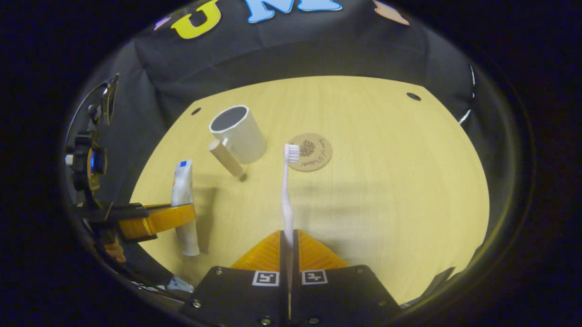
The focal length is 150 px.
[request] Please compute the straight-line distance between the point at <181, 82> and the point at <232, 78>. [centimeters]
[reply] 34.9cm
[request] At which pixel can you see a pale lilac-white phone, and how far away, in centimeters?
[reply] pale lilac-white phone not found
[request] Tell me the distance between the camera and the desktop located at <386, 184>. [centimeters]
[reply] 20.8cm
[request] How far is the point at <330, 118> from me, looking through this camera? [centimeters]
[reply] 32.0cm
